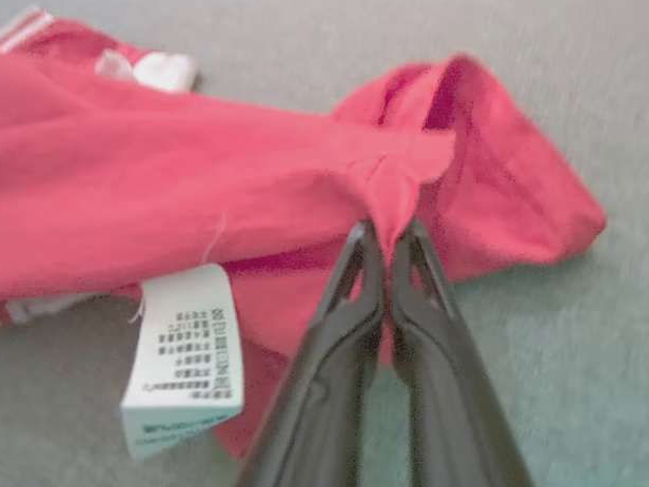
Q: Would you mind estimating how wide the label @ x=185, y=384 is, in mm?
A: ~24 mm.
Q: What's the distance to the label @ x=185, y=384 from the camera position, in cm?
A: ~11.4 cm.
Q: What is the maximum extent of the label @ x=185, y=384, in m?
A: ~0.039 m.
